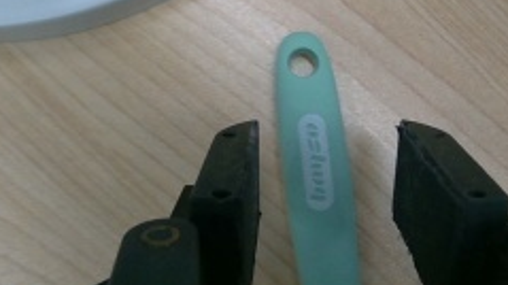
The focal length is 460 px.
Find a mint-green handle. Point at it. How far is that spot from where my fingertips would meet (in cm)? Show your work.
Where the fingertips would meet: pixel (326, 156), depth ~ 11.2 cm
Mint-green handle: pixel (311, 126), depth ~ 12.1 cm
Ahead = object depth - fingertip depth = 12.1 - 11.2 = 0.9 cm
Right of the fingertips ~ -0.3 cm
Down from the fingertips ~ -0.7 cm
Distance = sqrt(ahead**2 + right**2 + down**2) = sqrt(0.9**2 + (-0.3)**2 + (-0.7)**2) = 1.2 cm
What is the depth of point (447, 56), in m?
0.130
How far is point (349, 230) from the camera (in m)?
0.121
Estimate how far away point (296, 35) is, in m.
0.124
